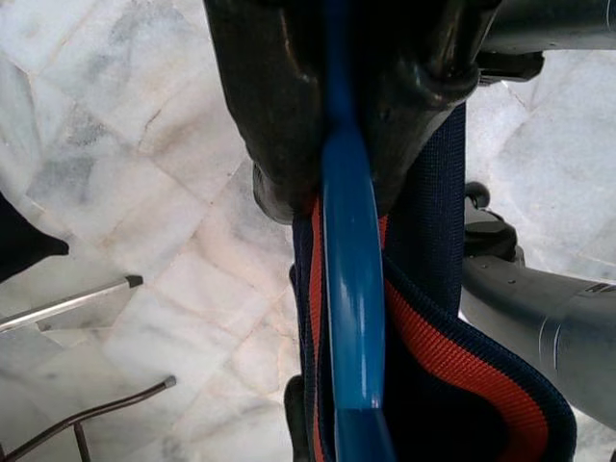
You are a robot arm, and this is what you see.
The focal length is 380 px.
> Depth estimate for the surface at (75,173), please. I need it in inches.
33.7 in.
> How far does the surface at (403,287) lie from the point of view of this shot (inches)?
3.2 in.
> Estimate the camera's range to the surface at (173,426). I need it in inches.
42.4 in.
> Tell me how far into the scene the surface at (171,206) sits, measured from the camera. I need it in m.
0.857 m.
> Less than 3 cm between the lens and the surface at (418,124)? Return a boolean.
False
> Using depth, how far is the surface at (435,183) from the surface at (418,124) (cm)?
3.9 cm.
